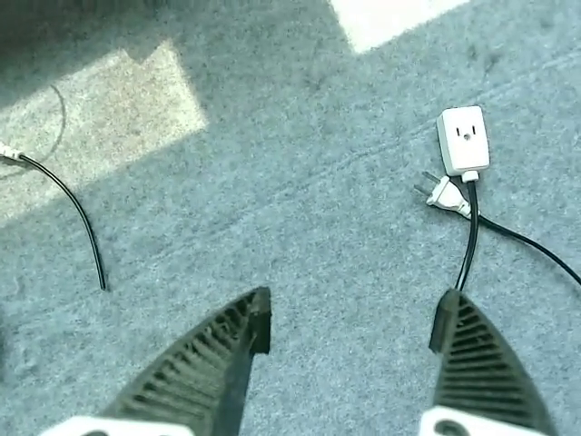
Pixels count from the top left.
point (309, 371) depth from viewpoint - 30 centimetres
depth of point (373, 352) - 30 centimetres
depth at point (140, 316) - 31 centimetres
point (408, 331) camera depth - 30 centimetres
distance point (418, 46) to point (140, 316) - 31 centimetres
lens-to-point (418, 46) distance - 34 centimetres
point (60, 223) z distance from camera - 32 centimetres
